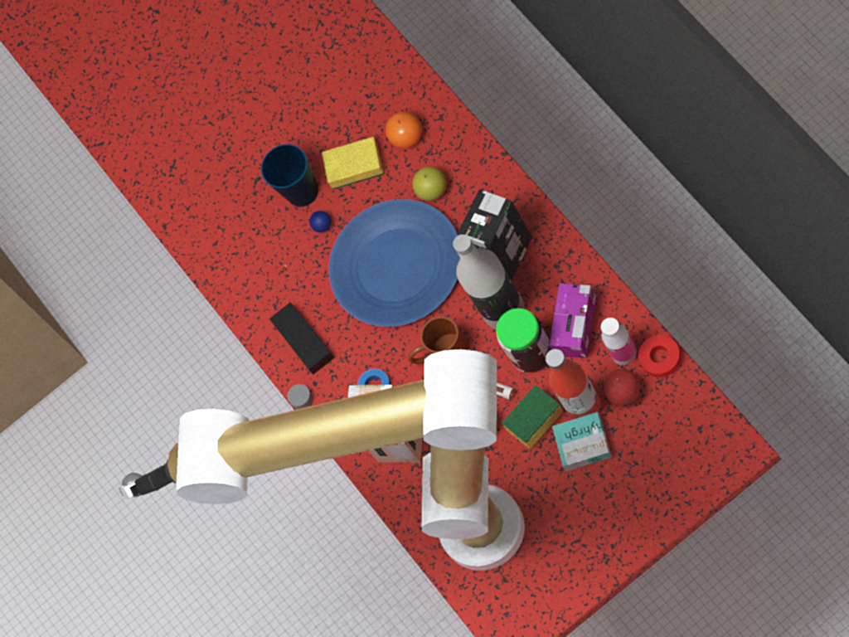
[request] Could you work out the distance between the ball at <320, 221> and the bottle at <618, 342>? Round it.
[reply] 0.6 metres
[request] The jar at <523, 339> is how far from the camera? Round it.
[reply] 4.7 metres
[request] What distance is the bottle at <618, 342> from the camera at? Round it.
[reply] 4.7 metres
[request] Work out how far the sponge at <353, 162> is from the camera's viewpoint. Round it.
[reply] 5.0 metres
